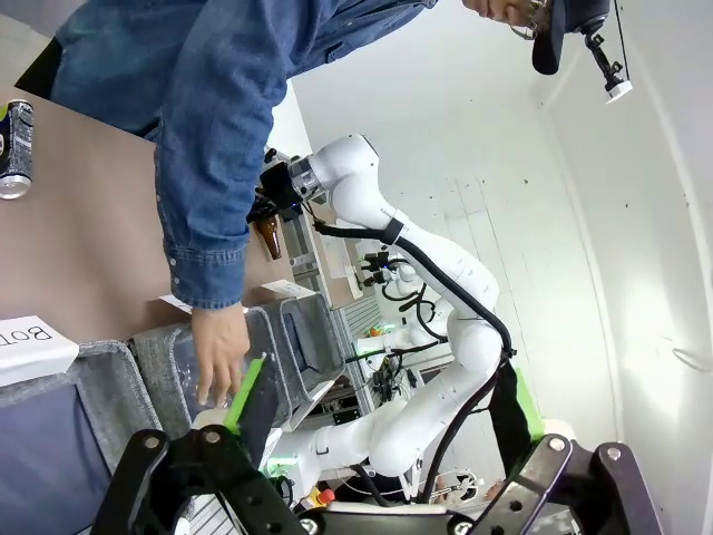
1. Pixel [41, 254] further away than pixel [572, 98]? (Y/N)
N
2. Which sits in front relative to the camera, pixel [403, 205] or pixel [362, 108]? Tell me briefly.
Closer: pixel [362, 108]
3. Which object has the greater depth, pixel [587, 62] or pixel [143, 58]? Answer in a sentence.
The more distant is pixel [587, 62].
